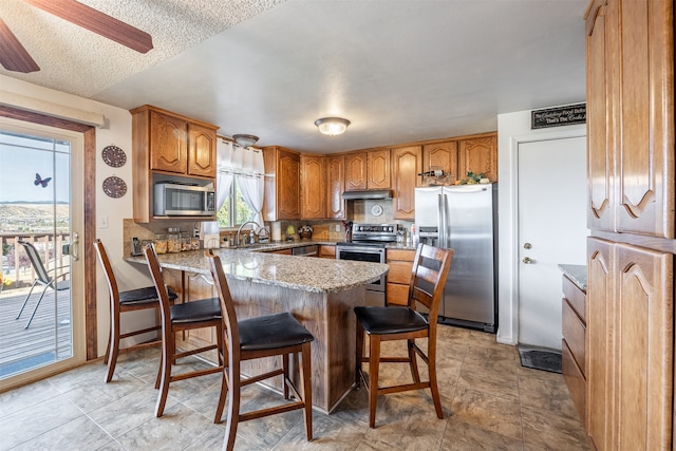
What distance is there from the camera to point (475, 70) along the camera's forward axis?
210cm

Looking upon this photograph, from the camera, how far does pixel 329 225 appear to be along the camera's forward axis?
5.24 meters

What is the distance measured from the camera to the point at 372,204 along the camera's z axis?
4.81 m

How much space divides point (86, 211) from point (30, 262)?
0.54 metres

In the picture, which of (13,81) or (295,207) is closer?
(13,81)

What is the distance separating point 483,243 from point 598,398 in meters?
2.14

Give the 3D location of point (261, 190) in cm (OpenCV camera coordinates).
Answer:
(-112, -51, 432)

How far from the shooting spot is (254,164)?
420cm

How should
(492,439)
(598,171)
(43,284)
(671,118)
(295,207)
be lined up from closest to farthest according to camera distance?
1. (671,118)
2. (598,171)
3. (492,439)
4. (43,284)
5. (295,207)

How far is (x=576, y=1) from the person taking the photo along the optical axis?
145 cm

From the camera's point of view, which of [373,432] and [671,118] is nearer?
[671,118]

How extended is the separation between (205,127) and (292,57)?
5.89ft

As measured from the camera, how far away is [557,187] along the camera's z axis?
2.81m

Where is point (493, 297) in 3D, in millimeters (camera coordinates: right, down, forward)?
(1737, 801, 3303)

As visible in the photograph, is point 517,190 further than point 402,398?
Yes

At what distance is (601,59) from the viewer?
4.39 ft

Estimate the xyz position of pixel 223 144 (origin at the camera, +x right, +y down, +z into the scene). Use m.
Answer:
(-1.47, -1.04, 3.79)

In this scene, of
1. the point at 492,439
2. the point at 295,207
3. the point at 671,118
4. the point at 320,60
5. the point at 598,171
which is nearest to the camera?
the point at 671,118

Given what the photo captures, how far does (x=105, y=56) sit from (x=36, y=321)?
219 cm

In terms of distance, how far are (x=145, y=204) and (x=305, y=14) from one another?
2313mm

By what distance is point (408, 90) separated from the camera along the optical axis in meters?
2.42

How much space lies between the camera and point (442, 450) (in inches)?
62.2

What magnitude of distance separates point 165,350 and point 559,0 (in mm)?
2908
